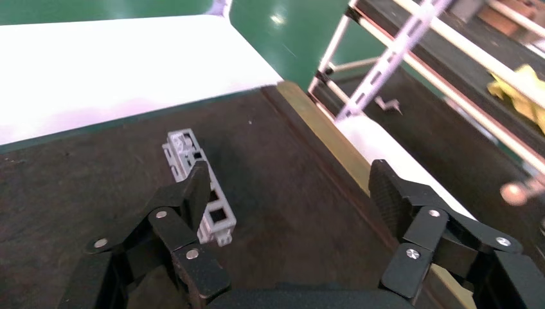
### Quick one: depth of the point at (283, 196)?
Approx. 31.6 cm.

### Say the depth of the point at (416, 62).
Approx. 83.5 cm.

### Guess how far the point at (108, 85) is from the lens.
Approx. 41.2 cm.

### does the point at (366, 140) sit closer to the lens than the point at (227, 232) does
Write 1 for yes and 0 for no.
0

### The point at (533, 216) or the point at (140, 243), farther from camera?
The point at (533, 216).

